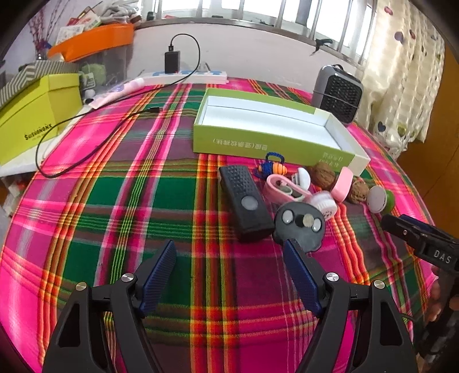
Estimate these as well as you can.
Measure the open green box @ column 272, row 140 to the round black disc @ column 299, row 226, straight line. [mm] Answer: 95
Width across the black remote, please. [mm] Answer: 26
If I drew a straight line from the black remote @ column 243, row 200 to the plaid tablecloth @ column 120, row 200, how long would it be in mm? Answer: 110
